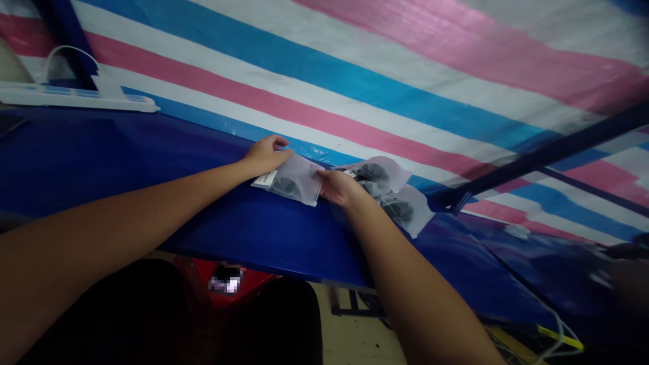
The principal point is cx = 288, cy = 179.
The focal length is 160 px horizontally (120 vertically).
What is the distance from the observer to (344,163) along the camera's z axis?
21.05 inches

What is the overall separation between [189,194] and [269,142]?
176 mm

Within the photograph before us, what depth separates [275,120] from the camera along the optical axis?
46.8 centimetres

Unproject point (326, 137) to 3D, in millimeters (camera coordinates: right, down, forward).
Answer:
(117, -171, 484)

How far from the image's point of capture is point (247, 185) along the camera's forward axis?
27.8 cm

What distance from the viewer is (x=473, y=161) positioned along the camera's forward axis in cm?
46.0

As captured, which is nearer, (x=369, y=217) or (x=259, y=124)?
(x=369, y=217)

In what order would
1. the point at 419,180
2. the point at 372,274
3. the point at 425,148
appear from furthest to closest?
the point at 419,180 → the point at 425,148 → the point at 372,274

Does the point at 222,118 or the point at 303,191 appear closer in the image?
the point at 303,191

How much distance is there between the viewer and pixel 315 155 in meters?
0.527

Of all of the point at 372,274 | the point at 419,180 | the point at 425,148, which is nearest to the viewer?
the point at 372,274

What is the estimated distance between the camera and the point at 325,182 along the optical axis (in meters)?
0.344

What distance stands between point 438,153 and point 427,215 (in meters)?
0.242

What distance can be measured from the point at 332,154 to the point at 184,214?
0.459m

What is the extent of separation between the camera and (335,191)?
0.997ft

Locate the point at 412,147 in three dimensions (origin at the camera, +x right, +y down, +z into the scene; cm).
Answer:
(36.5, -12.2, 46.7)

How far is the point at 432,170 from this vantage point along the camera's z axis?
0.510 metres

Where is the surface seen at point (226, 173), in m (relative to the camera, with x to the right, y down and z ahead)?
(-0.098, -0.012, 0.251)

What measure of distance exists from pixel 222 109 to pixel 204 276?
1.924 feet

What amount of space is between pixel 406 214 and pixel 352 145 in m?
0.287

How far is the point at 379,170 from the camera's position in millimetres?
374

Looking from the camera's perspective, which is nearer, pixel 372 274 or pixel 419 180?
pixel 372 274

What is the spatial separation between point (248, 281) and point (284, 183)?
0.372 metres
